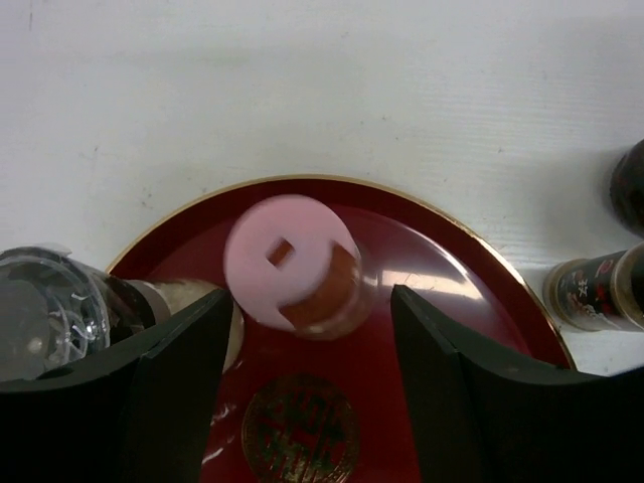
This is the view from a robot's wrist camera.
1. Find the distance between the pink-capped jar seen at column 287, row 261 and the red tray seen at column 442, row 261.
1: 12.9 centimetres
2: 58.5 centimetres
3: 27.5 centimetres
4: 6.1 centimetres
1
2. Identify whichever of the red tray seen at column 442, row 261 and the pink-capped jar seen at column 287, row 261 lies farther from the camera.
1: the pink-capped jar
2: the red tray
2
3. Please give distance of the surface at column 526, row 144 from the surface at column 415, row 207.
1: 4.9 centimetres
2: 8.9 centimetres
2
